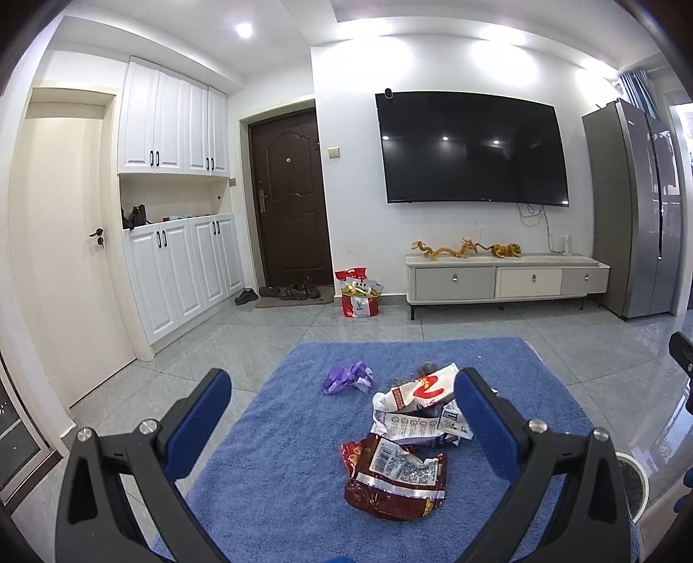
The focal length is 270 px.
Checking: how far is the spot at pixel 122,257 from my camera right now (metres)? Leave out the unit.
1.31

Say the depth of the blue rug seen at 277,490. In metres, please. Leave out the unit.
0.27

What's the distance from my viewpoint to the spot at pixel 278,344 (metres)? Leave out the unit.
1.72

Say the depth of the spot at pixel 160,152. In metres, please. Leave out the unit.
1.50

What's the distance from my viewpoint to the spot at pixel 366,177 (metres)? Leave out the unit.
1.88

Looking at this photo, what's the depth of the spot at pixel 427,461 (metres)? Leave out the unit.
0.25

